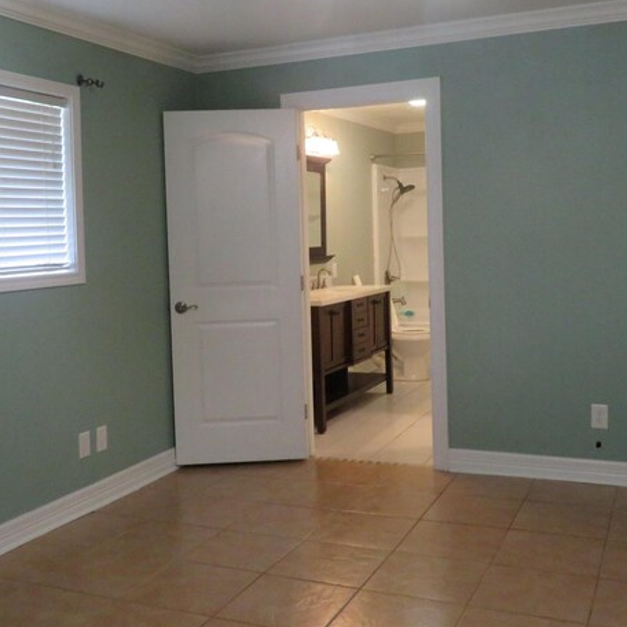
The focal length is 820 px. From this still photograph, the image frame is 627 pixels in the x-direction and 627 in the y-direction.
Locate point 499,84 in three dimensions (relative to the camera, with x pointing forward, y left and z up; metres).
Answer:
(4.10, -0.94, 1.15)

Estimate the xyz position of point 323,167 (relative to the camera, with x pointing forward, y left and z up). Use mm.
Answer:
(6109, -77, 1100)

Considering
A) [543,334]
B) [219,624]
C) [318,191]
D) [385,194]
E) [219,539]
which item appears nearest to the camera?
[219,624]

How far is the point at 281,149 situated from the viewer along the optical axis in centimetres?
443

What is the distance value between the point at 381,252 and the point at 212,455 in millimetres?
3220

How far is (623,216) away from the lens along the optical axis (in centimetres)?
393

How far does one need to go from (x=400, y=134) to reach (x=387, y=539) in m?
4.93

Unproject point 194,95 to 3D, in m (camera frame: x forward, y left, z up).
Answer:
(4.74, 0.70, 1.28)

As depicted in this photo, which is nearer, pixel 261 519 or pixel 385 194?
pixel 261 519

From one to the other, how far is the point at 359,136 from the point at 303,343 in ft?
9.40

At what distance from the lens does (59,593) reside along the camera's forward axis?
9.91 feet

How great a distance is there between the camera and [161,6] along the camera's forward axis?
354cm

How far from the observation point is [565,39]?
3942 mm

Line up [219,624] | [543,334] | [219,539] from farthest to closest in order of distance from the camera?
[543,334]
[219,539]
[219,624]

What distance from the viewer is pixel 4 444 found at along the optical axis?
3.40 m

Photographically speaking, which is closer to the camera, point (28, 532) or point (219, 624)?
point (219, 624)

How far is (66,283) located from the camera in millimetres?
3689

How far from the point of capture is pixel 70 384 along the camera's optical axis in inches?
148

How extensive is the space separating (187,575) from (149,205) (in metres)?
1.98

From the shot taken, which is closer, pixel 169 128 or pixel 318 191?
pixel 169 128

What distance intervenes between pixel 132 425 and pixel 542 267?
221 cm

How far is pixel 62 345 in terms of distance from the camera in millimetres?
3689

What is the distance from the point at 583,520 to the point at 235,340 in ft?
6.42
